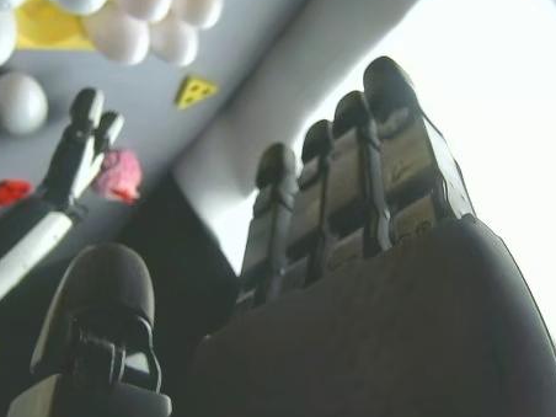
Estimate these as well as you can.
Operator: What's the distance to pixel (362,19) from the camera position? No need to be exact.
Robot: Estimated at 0.38m.
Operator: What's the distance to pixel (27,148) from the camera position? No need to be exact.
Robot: Estimated at 0.36m.
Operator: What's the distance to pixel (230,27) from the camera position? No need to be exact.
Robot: Estimated at 0.38m.
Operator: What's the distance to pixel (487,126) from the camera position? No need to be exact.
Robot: Estimated at 0.35m.
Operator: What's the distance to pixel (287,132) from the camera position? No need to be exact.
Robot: Estimated at 0.48m.
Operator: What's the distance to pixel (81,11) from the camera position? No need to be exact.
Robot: Estimated at 0.20m.
